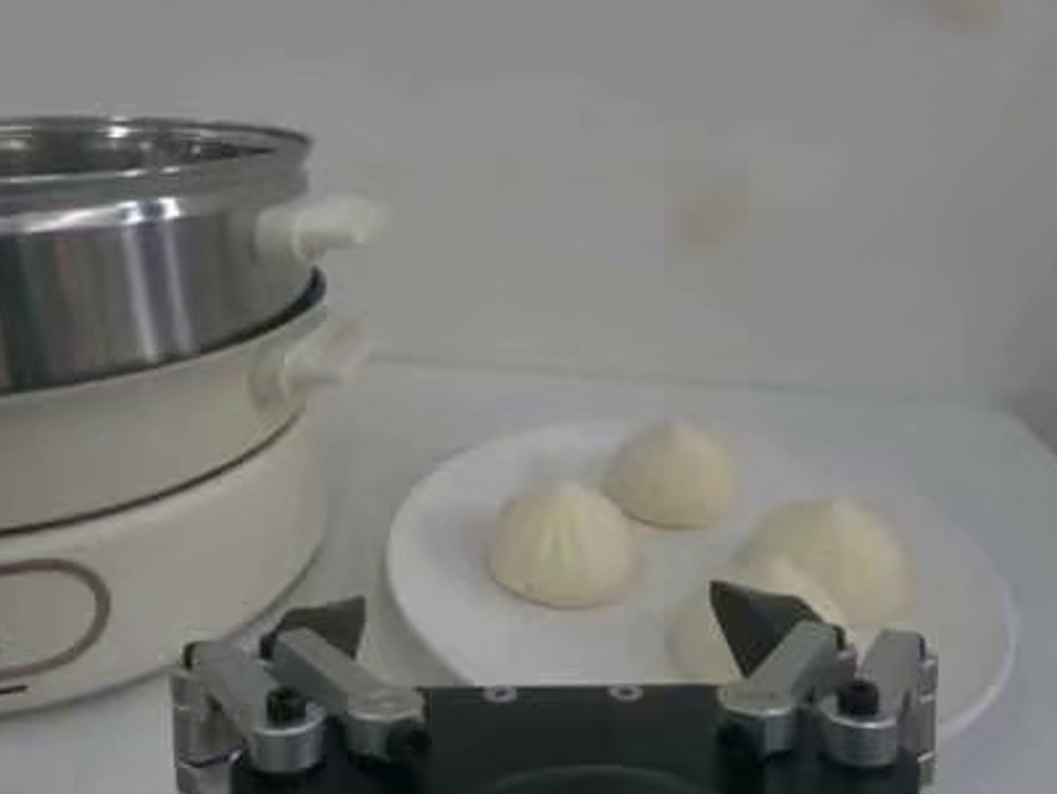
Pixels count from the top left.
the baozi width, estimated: 7.7 cm
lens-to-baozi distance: 45.2 cm
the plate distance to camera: 46.4 cm
